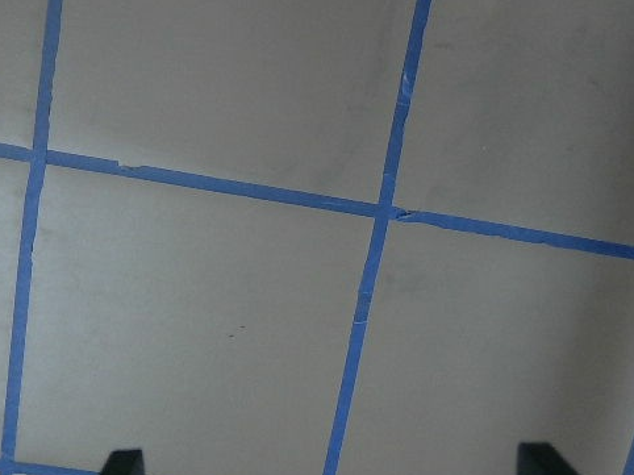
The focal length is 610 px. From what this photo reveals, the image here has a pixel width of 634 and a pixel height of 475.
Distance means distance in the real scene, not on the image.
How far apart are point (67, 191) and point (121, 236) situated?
49mm

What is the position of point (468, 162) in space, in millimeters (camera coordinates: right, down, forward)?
(110, -55, 448)

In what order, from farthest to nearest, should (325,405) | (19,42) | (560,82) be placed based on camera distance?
(325,405), (560,82), (19,42)

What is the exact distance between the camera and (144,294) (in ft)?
1.457

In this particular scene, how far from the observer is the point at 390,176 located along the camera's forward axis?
1.461 feet

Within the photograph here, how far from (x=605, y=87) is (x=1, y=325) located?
0.474m

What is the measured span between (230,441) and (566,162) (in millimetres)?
329

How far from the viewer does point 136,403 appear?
1.506 ft

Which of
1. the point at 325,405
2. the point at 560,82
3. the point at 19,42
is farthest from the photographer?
the point at 325,405

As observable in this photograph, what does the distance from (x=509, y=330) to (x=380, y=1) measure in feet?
0.859

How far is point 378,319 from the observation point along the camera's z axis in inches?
18.26

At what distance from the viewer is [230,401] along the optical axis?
1.527 feet

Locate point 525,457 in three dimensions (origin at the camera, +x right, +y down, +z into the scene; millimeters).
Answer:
(48, 51, 143)

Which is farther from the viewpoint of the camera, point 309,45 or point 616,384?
point 616,384

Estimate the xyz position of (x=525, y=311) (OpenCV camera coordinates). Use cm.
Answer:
(15.9, 5.6, 47.3)

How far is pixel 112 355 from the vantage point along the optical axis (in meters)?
0.450

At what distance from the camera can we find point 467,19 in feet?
1.411

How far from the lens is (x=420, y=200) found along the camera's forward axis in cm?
45.0

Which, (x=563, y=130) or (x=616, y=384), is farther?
(x=616, y=384)

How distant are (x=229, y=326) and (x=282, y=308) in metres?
0.042

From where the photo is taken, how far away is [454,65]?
17.12 inches

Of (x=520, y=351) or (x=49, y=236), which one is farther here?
(x=520, y=351)
